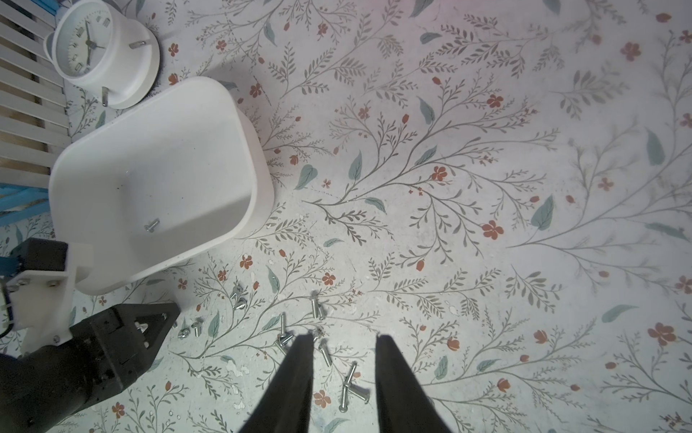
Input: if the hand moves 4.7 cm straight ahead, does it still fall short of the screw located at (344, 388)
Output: yep
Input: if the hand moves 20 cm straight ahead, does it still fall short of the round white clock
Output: yep
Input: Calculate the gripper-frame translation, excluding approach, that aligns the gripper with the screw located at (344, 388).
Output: 0.1 cm right, then 19.1 cm down
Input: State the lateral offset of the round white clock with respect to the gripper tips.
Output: 30.1 cm left
